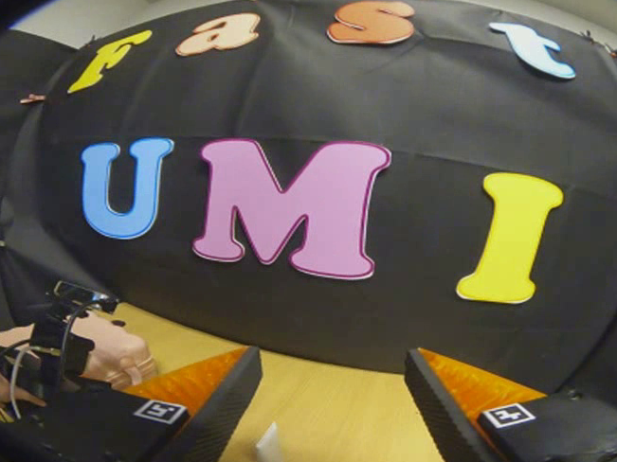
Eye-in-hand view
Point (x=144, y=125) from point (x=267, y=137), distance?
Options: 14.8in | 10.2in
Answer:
14.8in
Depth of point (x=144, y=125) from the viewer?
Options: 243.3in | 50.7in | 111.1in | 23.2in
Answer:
23.2in
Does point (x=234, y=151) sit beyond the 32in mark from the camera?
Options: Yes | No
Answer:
No
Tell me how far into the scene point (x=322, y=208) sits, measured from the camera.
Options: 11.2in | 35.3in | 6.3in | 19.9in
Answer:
19.9in
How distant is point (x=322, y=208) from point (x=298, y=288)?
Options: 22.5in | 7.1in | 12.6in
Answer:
7.1in
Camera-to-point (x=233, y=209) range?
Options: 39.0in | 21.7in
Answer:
21.7in
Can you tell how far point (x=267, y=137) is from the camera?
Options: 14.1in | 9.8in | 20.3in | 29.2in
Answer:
20.3in
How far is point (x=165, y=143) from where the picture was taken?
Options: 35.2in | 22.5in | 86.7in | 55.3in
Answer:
22.5in
